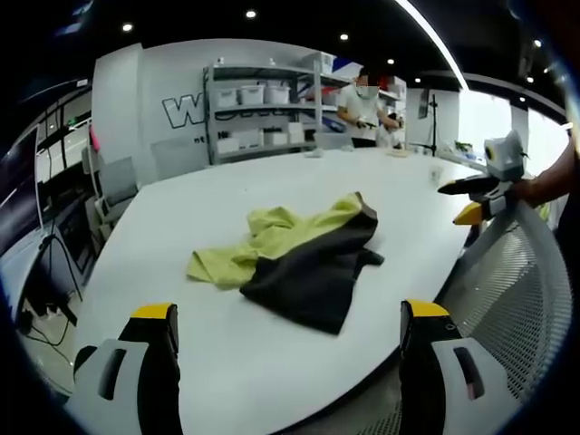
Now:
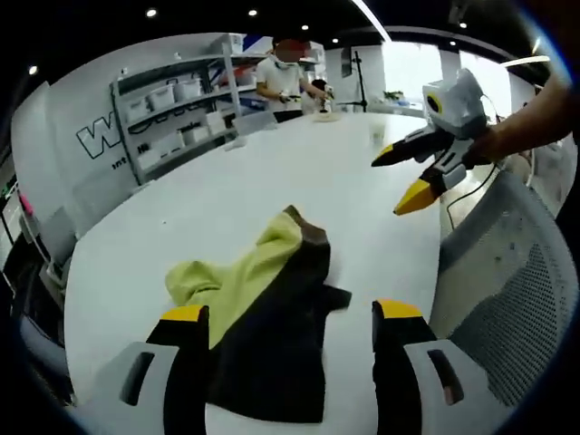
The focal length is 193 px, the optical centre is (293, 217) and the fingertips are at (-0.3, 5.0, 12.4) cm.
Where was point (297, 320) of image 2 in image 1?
[343, 257]
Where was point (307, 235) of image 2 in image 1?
[364, 208]
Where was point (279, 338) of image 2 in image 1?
[327, 264]
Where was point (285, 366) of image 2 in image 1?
[326, 282]
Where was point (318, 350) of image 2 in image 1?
[352, 281]
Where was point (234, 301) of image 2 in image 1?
[300, 235]
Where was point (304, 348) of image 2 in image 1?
[342, 277]
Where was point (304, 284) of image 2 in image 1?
[355, 236]
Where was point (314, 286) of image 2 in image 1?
[360, 241]
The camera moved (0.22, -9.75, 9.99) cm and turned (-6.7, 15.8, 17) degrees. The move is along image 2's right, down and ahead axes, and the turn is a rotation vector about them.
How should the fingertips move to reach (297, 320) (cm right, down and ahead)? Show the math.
In image 1: (343, 257)
Lens distortion: too large to triangulate
Estimated depth ≈ 18.8 cm
Right of the camera ≈ 0.5 cm
Down from the camera ≈ 11.2 cm
Offset = (right, down, depth) - fingertips = (0.5, 11.2, 18.8) - (-0.3, 5.0, 12.4) = (0.8, 6.2, 6.4) cm
Would the fingertips close on that exact spot? no
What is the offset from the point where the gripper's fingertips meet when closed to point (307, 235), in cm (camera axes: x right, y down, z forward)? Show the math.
In image 1: (364, 208)
Lens distortion: small
With the camera's turn undone = (364, 208) rotated by (6.7, -15.8, -17) degrees = (301, 174)
Parallax in y = 174 - 235 = -61 px
Pixels from centre = 174 - 217 = -43 px
Depth = (focal length · move down - pixels from centre · move ahead) / parallax = (193 · (-9.75) - (-43) · 9.99) / (-61) = (-1881.75 - (-429.57)) / (-61) = -1452.18 / (-61) = 23.8 cm
Right of the camera = (x - centre x) · depth / focal length = (307 - 293) · 23.8 / 193 = 1.7 cm
Down from the camera = (y - centre y) · depth / focal length = (235 - 217) · 23.8 / 193 = 2.2 cm
Offset = (right, down, depth) - fingertips = (1.7, 2.2, 23.8) - (-0.3, 5.0, 12.4) = (2.0, -2.8, 11.4) cm
Would the fingertips close on that exact spot? no
